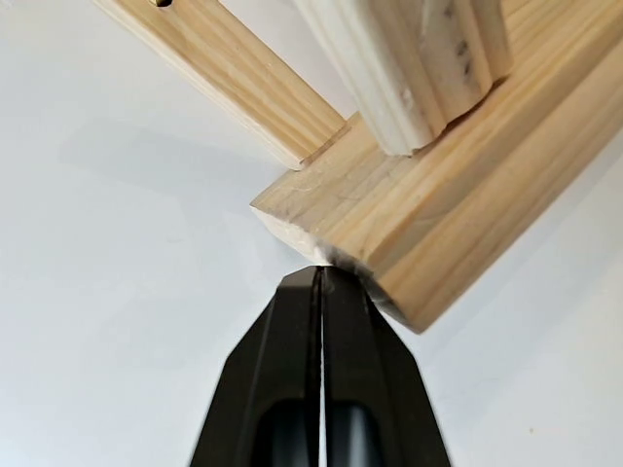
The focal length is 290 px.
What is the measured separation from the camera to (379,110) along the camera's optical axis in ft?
0.24

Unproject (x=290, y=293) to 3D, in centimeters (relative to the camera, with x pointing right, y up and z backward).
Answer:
(-0.7, -0.9, -7.1)

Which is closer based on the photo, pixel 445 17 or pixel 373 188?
pixel 445 17

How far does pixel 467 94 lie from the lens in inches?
2.89

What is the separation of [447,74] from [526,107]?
0.02m

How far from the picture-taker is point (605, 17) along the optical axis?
0.246 ft

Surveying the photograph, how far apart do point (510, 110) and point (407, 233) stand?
3.9 centimetres

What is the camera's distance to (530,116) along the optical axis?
73 millimetres

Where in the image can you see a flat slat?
(234,78)

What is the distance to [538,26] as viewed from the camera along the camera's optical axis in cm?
8.6

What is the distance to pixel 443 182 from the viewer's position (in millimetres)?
70

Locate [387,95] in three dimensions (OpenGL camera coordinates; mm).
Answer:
(16, 37, -69)

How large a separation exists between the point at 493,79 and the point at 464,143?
0.02 meters

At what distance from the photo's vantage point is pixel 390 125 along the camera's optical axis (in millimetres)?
74

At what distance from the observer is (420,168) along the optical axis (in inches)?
3.02

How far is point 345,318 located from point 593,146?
0.09 meters
